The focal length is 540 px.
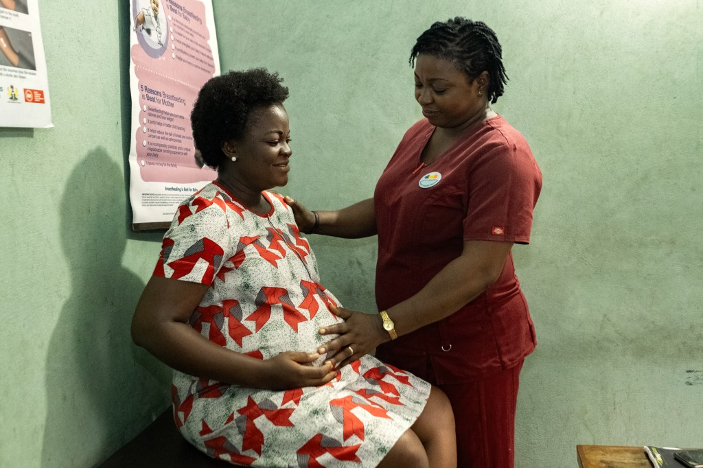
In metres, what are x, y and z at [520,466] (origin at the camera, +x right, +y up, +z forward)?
(0.70, -0.96, 2.22)

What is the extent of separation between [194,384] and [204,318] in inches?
7.0

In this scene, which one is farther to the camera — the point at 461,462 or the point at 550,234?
the point at 550,234

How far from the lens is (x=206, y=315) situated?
1346 millimetres

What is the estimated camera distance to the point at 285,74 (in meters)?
2.28

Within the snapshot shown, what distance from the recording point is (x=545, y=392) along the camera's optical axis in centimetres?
219

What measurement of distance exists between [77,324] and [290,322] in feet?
1.89

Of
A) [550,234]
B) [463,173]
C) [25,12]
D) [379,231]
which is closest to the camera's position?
[25,12]

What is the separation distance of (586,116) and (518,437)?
1.32 m

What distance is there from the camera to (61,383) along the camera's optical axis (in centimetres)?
138

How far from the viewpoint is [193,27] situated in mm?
2064

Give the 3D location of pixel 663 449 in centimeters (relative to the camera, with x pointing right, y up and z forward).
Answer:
(100, -69, 173)

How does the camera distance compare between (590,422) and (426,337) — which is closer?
(426,337)

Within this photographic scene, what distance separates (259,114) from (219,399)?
753 millimetres

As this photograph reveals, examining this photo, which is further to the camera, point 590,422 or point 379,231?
point 590,422

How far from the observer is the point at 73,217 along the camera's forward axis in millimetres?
1427

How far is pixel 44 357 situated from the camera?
132 cm

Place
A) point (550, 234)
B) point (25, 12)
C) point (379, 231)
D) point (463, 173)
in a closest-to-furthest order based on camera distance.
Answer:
1. point (25, 12)
2. point (463, 173)
3. point (379, 231)
4. point (550, 234)

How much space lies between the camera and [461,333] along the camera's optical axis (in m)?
1.63

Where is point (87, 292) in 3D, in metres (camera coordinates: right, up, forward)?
(-0.72, -0.16, 1.48)

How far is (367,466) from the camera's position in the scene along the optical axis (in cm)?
123

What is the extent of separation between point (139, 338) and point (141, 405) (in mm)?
597

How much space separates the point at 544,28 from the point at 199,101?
1368 millimetres
